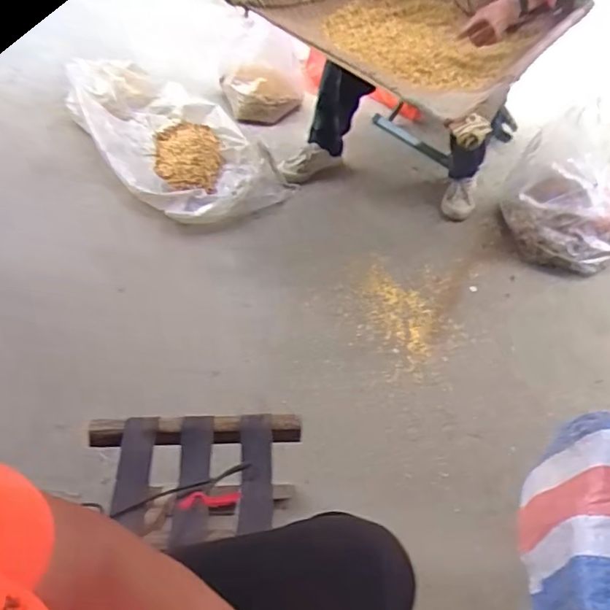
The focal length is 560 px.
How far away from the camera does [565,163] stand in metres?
1.49

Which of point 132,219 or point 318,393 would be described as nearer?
point 318,393

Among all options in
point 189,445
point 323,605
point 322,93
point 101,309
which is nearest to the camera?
point 323,605

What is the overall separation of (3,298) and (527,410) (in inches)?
45.36

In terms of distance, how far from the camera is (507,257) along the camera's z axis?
1502 mm

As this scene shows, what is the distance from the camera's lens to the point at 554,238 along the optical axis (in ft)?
4.78

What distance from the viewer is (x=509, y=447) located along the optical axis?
112.5 cm

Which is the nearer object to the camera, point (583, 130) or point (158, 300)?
point (158, 300)

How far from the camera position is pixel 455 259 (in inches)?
59.28

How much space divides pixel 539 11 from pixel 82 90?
122.7 centimetres

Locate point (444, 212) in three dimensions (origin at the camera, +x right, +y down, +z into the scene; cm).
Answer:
(38.7, -25.7, 155.7)

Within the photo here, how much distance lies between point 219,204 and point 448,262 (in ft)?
2.04

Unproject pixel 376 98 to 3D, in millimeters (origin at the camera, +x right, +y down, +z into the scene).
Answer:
(222, -646, 1746)

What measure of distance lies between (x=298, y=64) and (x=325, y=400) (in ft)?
3.81

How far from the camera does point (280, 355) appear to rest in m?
1.23

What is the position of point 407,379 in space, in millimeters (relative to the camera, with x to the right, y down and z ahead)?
(228, 165, 1242)

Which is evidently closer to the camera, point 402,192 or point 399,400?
point 399,400

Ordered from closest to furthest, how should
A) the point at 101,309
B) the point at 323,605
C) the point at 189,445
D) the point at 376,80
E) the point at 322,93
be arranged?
the point at 323,605
the point at 189,445
the point at 376,80
the point at 101,309
the point at 322,93

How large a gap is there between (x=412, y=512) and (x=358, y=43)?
3.303 feet

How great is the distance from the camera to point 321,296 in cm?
136.9

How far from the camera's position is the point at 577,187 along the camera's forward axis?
1415mm

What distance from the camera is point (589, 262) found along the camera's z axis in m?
1.47

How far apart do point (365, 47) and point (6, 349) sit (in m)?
1.00
